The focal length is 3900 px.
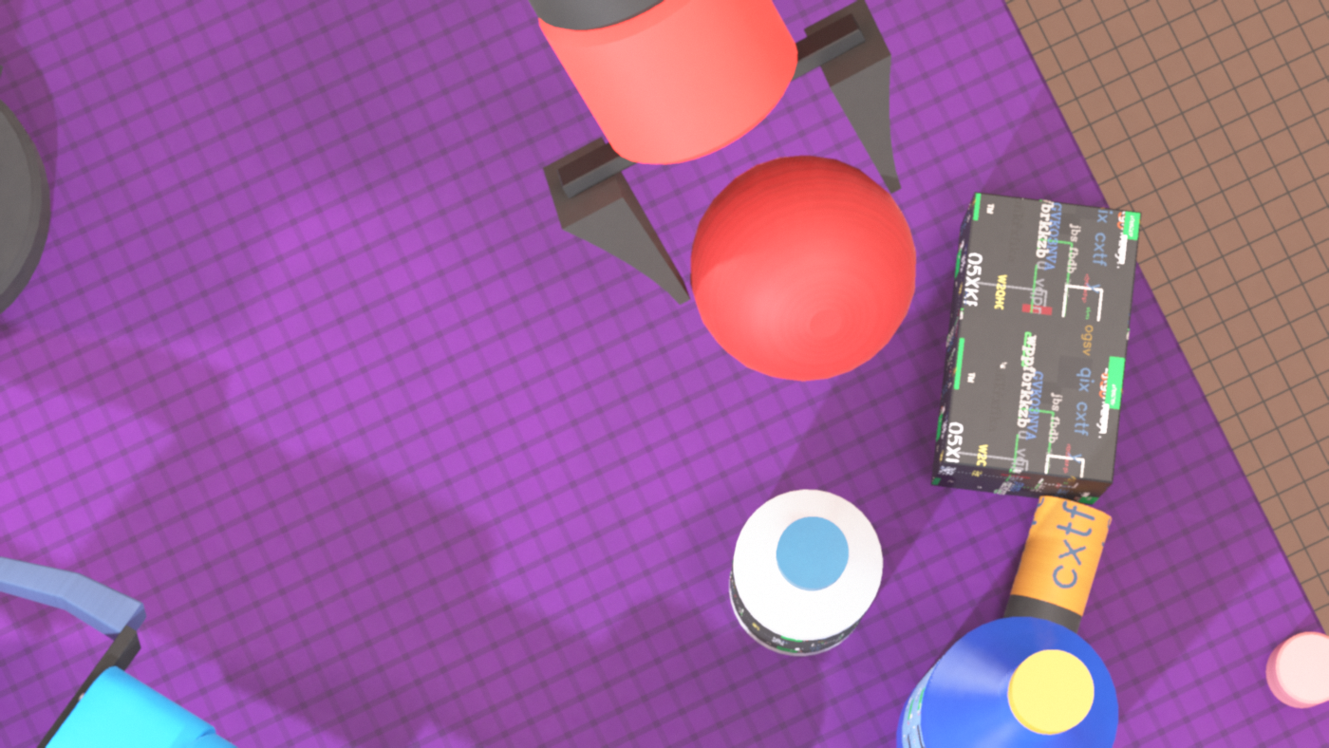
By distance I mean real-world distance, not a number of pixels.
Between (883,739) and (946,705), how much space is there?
0.202m

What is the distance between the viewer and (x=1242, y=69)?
265.2cm

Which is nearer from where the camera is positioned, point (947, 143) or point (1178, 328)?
point (947, 143)

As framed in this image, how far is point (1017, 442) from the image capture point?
166.8 centimetres

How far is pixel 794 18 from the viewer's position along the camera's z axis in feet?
5.831

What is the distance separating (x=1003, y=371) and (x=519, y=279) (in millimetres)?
231

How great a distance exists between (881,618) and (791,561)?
14.5 centimetres

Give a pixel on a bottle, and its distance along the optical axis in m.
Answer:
(1013,692), 1.429 m

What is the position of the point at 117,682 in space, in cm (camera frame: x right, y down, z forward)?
(-22.3, 12.6, 158.5)

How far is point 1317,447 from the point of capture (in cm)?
261.2

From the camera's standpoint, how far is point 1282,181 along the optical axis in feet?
8.663

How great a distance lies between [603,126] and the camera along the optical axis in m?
1.362

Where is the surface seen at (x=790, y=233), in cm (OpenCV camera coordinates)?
(4.5, -5.0, 138.0)

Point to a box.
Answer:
[1037, 348]

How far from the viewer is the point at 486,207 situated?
1.763m

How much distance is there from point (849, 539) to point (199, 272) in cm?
33.6

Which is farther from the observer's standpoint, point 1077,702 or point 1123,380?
point 1123,380

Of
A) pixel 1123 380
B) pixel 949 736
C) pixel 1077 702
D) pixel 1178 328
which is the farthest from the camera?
pixel 1178 328

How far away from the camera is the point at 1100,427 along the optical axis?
167.0cm
